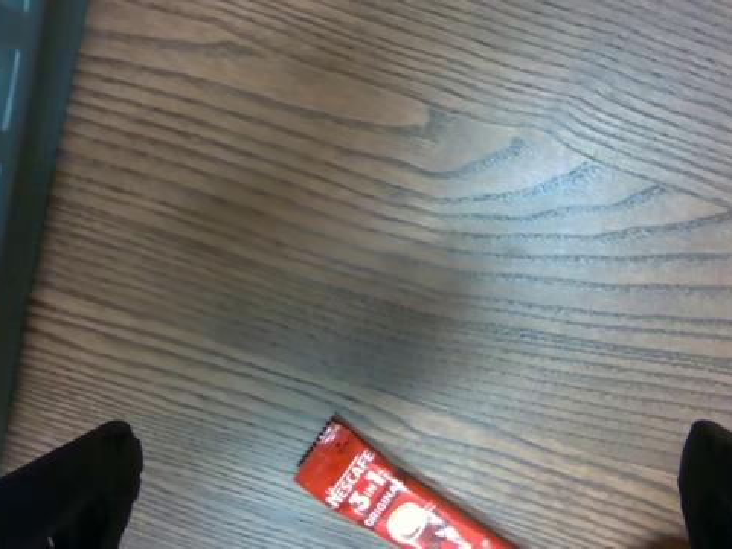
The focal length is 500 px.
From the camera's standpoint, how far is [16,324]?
22.1cm

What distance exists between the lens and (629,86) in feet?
0.62

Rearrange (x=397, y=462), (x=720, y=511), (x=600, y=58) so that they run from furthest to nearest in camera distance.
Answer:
(x=397, y=462) → (x=600, y=58) → (x=720, y=511)

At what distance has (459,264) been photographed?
207 millimetres

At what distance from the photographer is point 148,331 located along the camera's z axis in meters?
0.22

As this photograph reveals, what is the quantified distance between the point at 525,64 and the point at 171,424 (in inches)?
8.54

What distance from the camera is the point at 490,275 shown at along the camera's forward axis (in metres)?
0.21

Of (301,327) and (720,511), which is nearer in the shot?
(720,511)

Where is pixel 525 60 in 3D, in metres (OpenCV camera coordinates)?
(0.063, -0.085, 0.192)

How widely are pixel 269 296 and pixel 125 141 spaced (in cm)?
8.6

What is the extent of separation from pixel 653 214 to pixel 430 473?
15.0cm

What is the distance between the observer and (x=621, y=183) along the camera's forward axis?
7.74 inches

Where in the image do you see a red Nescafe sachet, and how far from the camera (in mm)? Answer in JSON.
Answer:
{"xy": [395, 511], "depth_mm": 219}

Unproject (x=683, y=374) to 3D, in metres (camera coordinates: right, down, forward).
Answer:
(0.141, 0.044, 0.208)

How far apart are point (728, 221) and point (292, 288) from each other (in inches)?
7.32

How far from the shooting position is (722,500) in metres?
0.08

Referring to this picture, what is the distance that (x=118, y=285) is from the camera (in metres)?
0.22

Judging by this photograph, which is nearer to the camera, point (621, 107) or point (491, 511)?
point (621, 107)
